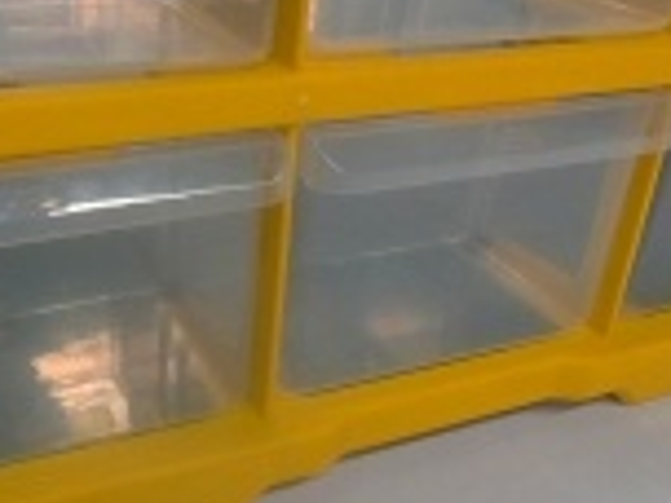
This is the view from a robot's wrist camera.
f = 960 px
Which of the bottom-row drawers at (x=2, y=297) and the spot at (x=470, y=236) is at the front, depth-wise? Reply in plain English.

The bottom-row drawers at (x=2, y=297) sits closer.

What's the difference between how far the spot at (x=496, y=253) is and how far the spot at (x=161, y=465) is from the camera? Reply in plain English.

Estimated 5.1 cm.

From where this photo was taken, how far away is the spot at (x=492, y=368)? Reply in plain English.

The camera is 29.1 cm from the spot at (x=492, y=368).

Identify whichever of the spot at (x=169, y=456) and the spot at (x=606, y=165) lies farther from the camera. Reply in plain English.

That would be the spot at (x=606, y=165).

